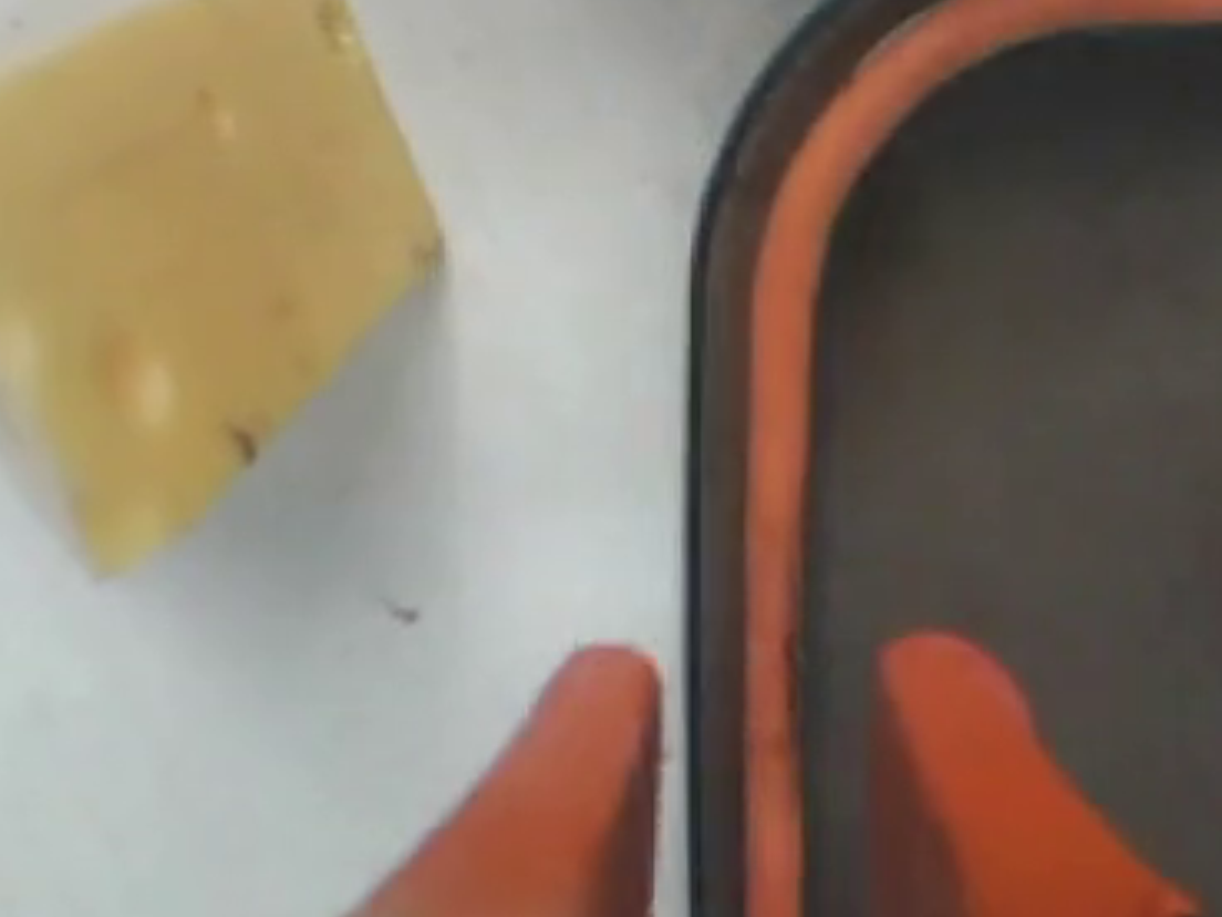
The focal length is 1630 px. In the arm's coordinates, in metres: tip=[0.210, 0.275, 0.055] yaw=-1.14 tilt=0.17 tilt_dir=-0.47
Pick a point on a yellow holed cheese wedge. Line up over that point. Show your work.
Yellow holed cheese wedge: at (167, 217)
Spot straight below the gripper: (704, 504)
Error right in the picture ≈ -0.045 m
Error up in the picture ≈ 0.036 m
Picture right, in the arm's axes = (cos(yaw), sin(yaw)) = (cos(-1.14), sin(-1.14)) = (0.418, -0.909)
Picture up, in the arm's axes = (-sin(yaw), cos(yaw)) = (0.909, 0.418)
Move = error right × picture right + error up × picture up = -0.045 × (0.418, -0.909) + 0.036 × (0.909, 0.418) = (0.014, 0.056) m
New position = tip + move = (0.210, 0.275) + (0.014, 0.056) = (0.224, 0.331) m
Distance to move = √(0.014² + 0.056²) = 0.058 m
Already lined up (within 0.02 m)? 0.058 ≥ 0.02, so no
